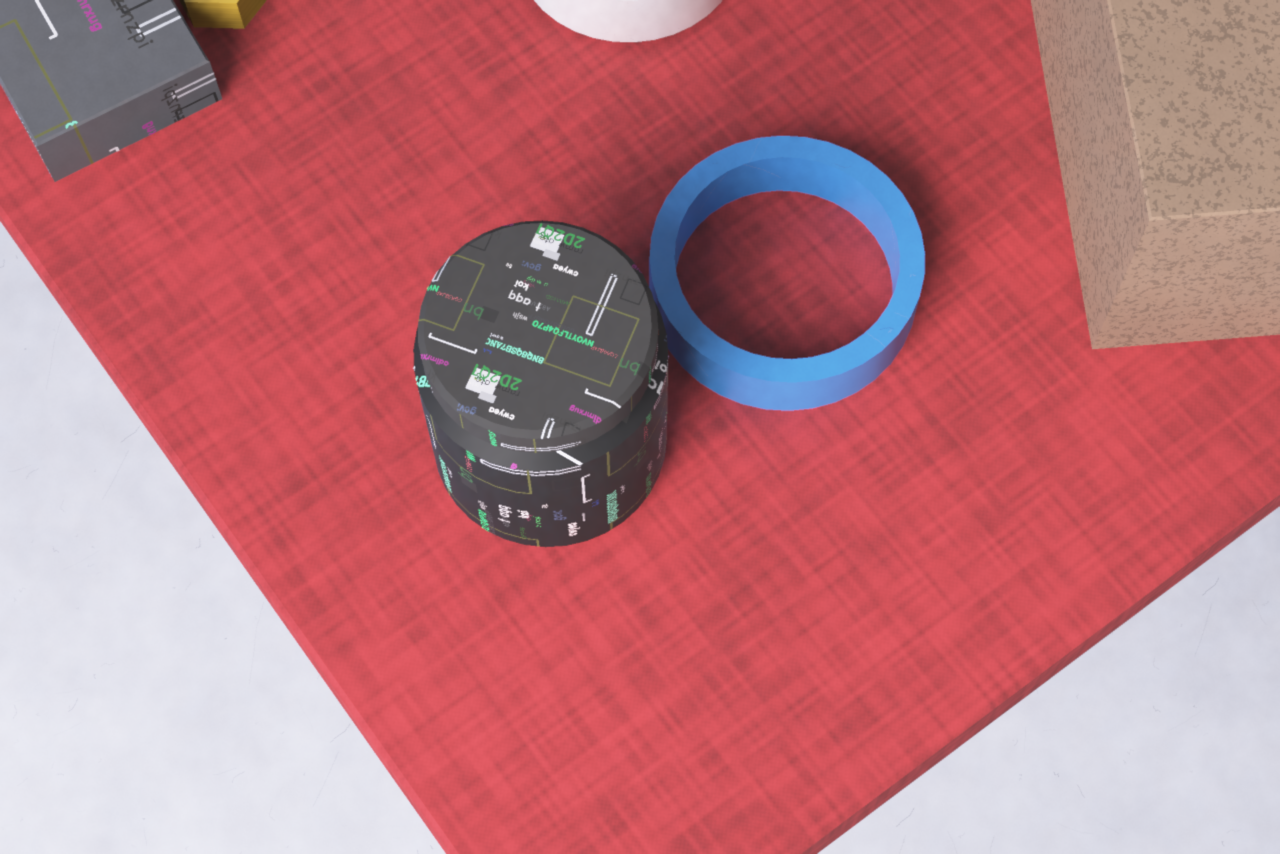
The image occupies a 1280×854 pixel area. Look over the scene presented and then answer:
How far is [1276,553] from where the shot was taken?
1648 millimetres

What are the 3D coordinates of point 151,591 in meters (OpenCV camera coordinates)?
(-0.358, 0.121, 1.641)

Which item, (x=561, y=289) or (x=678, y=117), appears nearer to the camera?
(x=561, y=289)

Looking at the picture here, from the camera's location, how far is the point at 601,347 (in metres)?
0.664

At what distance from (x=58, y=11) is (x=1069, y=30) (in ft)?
1.157

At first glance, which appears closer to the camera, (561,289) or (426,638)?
(561,289)

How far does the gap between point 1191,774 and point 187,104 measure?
1.029m

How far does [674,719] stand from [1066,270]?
21.1 centimetres

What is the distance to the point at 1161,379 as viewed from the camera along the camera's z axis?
763 millimetres

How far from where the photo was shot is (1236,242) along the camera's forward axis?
69.8 cm

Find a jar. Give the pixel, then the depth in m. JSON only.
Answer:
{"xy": [543, 382], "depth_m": 0.659}

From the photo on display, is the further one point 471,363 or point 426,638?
point 426,638

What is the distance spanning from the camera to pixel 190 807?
1.580m

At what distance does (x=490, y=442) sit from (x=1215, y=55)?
0.257 m

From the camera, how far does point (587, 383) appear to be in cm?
65.9

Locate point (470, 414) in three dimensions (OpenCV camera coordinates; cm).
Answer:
(-5.0, -0.4, 65.6)

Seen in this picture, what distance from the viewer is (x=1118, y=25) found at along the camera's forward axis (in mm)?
704

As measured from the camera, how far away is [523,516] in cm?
70.9
